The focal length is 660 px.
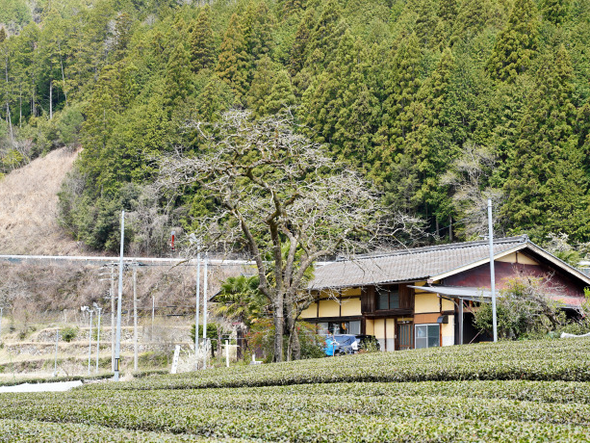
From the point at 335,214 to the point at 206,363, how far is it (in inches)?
413

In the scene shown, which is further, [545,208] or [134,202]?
[134,202]

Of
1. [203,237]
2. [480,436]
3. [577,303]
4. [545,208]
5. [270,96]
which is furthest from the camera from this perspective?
[270,96]

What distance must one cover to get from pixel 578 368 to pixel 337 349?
50.4 ft

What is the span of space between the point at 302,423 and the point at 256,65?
198ft

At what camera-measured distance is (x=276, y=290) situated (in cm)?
1924

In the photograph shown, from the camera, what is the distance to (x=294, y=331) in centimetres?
2000

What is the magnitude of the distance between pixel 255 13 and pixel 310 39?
10249mm

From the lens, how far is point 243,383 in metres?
14.0

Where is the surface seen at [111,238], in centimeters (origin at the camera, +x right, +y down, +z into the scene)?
(-1557, 143, 5617)

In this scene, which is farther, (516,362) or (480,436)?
(516,362)

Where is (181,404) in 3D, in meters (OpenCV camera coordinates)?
(-1.84, 2.97, 10.74)

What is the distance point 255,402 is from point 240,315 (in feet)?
59.4

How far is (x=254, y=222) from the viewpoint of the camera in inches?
819

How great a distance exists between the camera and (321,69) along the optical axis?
191 ft

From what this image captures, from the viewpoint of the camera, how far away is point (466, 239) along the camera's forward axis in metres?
39.5

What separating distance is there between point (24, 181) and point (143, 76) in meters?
17.4

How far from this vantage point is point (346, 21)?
64.2 meters

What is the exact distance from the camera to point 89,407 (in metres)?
10.8

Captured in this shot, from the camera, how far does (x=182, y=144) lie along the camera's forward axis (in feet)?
174

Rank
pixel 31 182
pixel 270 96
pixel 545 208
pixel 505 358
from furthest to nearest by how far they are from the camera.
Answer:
pixel 31 182, pixel 270 96, pixel 545 208, pixel 505 358

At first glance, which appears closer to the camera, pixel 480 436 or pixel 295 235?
pixel 480 436

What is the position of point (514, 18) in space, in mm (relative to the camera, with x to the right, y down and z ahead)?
(15712, -14506, 47175)
